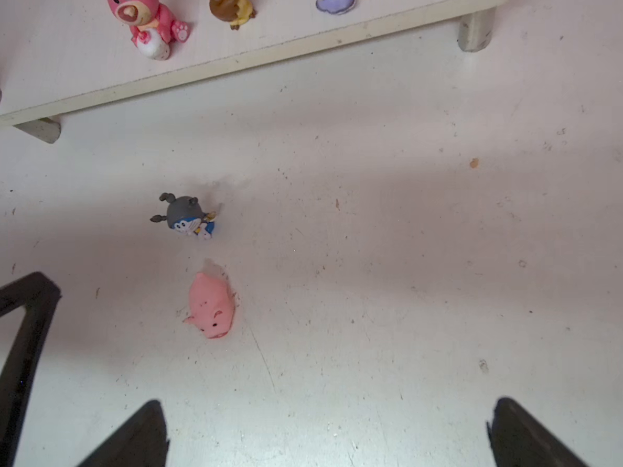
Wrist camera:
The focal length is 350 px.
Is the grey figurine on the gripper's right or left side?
left
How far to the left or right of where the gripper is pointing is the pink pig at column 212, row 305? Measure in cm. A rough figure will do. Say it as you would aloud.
nine centimetres to the left
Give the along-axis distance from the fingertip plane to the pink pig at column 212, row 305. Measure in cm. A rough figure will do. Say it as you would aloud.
sixteen centimetres
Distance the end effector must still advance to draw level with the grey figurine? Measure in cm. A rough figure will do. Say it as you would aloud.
twenty centimetres
